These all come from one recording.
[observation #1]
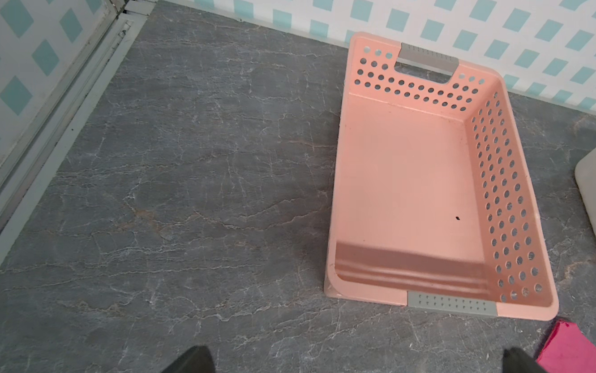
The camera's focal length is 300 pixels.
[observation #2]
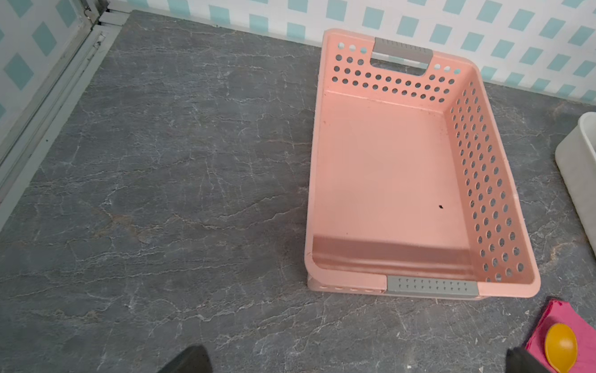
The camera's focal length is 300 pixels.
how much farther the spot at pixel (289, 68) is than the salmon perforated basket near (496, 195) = 16.0 cm
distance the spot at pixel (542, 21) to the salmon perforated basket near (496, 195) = 35.1 cm
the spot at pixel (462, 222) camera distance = 34.4 cm
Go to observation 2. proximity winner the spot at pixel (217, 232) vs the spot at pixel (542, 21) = The spot at pixel (217, 232)
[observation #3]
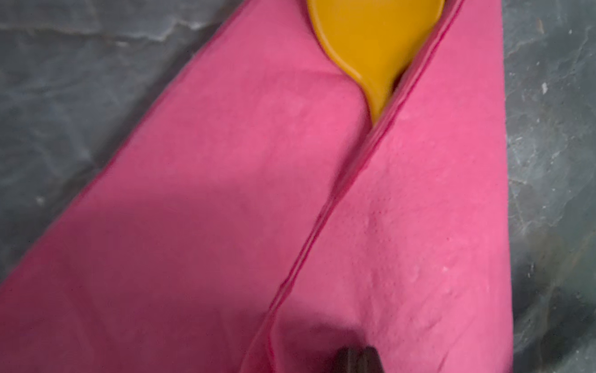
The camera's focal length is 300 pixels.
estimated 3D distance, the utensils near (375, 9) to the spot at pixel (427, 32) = 1.7 cm
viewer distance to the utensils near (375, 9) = 8.0 cm
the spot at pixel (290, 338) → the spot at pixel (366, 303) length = 2.4 cm
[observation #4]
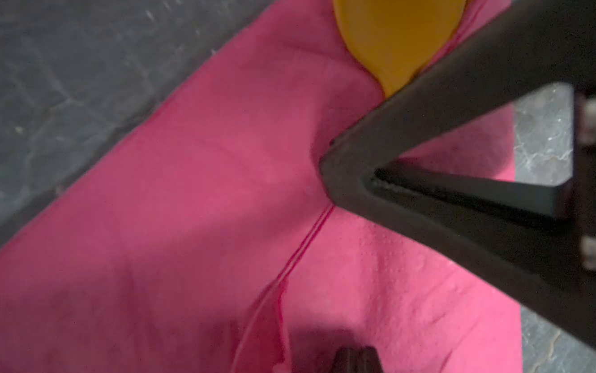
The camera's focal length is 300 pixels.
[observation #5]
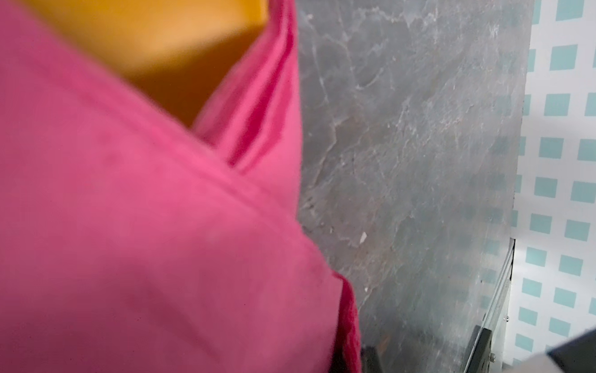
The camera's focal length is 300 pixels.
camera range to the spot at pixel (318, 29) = 8.1 cm
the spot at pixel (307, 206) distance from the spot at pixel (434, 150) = 9.6 cm
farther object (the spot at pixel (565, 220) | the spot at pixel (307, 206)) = The spot at pixel (565, 220)
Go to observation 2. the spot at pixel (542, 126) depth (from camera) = 44.5 cm
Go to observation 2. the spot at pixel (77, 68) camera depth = 45.4 cm
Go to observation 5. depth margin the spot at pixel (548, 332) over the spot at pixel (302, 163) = 38.3 cm
